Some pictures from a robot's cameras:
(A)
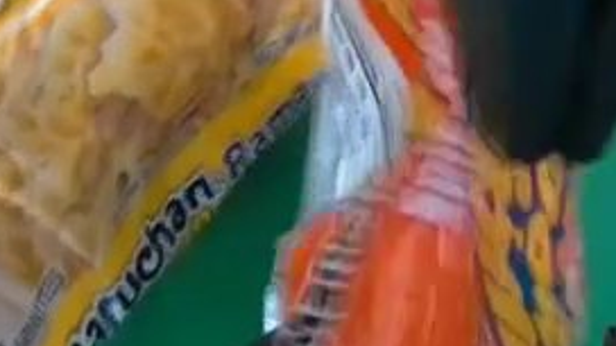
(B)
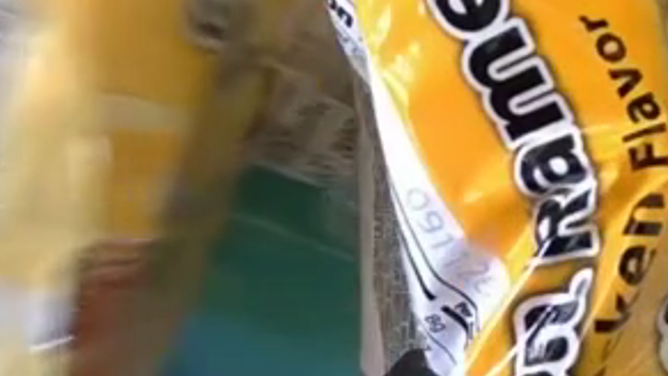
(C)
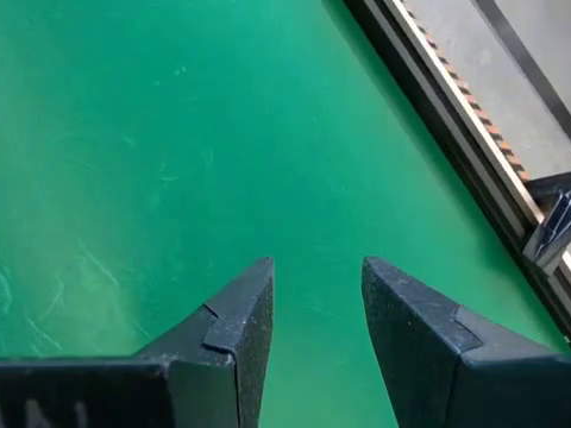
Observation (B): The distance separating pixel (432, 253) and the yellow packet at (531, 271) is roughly 1.2 cm.
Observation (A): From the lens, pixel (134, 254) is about 14.1 cm away.
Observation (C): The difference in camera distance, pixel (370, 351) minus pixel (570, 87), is -118.3 cm.
